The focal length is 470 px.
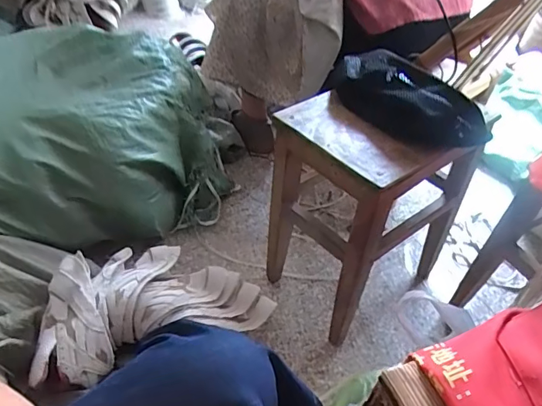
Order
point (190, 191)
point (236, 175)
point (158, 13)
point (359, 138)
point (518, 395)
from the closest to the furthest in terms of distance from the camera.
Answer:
1. point (518, 395)
2. point (359, 138)
3. point (190, 191)
4. point (236, 175)
5. point (158, 13)

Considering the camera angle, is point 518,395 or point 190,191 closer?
point 518,395

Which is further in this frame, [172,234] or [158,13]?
[158,13]

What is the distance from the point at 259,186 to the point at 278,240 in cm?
35.6

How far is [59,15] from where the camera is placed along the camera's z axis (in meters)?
1.802

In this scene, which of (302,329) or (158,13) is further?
(158,13)

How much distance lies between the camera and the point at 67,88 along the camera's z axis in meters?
1.039

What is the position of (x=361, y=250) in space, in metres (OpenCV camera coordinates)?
(0.144, 0.076, 0.752)

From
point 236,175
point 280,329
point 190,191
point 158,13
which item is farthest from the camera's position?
point 158,13

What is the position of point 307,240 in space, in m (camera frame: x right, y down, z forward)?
(0.087, 0.091, 1.140)

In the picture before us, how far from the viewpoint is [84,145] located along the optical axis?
0.930m

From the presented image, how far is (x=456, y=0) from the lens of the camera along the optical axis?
1.062 metres

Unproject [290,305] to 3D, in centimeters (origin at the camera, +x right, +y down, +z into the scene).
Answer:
(4.2, 21.9, 100.1)

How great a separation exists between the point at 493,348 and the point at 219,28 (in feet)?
3.453

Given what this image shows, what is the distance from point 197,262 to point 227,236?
107 millimetres

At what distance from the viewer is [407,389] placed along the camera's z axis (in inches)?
15.52

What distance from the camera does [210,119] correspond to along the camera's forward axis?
135.0 centimetres

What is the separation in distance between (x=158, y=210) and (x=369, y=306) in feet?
1.647

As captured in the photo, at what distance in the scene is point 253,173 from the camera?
4.331 ft

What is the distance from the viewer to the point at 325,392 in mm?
862

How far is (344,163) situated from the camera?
687 mm

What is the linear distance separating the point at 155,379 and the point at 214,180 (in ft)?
2.616

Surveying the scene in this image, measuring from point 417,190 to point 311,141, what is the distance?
608 mm
